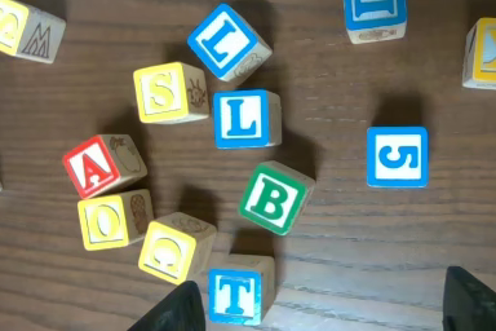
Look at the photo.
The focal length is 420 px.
If the blue-bordered cube at <397, 142> is towed to the right on screen, is it being pulled toward the blue-rimmed cube at <227, 44>?
Answer: no
To blur out the blue-bordered cube at <397, 142> for privacy, which half of the image can stay sharp, right or left?
Answer: left
